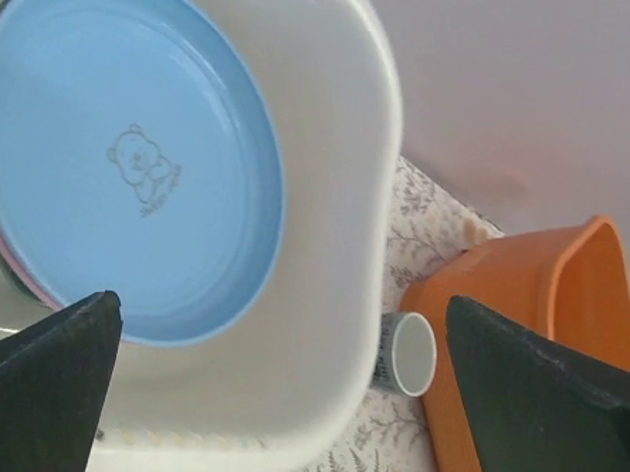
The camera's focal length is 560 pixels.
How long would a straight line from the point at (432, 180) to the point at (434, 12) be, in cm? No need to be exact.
Close to 29 cm.
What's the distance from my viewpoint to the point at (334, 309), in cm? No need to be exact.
34 cm from the camera.
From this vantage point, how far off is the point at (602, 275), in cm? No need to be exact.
Approximately 69 cm.
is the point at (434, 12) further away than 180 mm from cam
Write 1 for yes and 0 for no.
1
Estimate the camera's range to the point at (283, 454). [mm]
Roughly 261 mm.
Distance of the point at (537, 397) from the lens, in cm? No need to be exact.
10 cm from the camera.
